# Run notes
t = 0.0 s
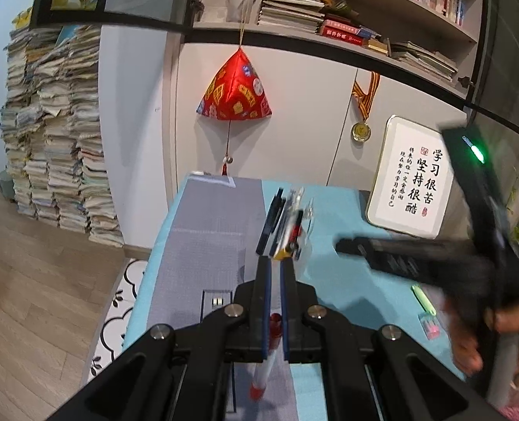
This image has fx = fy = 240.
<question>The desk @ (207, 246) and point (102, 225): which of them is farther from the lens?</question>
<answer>I'd go with point (102, 225).</answer>
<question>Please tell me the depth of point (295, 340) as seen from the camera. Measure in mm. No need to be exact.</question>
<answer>Looks like 72 mm.</answer>
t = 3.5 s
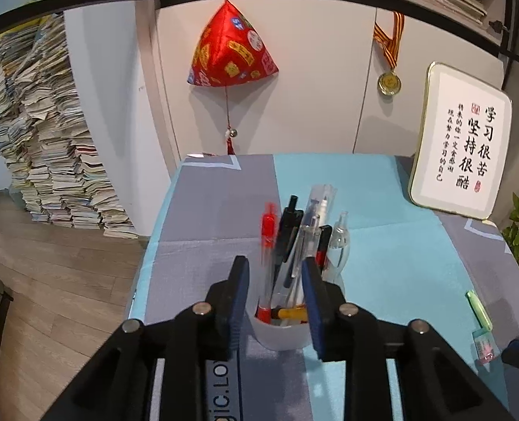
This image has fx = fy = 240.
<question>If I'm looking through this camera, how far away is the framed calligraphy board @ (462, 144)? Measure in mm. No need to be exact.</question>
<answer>Around 269 mm.</answer>
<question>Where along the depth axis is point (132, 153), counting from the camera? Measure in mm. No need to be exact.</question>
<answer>The camera is 603 mm from point (132, 153).</answer>
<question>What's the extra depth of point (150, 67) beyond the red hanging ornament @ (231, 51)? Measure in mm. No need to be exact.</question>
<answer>110 mm.</answer>
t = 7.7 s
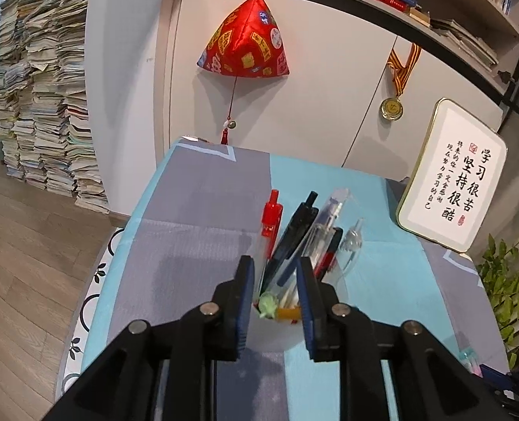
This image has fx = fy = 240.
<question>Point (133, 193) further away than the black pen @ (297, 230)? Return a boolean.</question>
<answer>true</answer>
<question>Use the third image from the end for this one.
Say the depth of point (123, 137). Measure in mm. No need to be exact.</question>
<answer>Its depth is about 634 mm.</answer>
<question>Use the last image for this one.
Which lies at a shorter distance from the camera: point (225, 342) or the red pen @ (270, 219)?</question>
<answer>I'd say point (225, 342).</answer>
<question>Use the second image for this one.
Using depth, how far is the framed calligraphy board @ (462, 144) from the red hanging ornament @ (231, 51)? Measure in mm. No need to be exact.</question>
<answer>The distance is about 425 mm.</answer>
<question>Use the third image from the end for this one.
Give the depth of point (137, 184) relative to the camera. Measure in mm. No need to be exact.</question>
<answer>Point (137, 184) sits about 733 mm away.</answer>
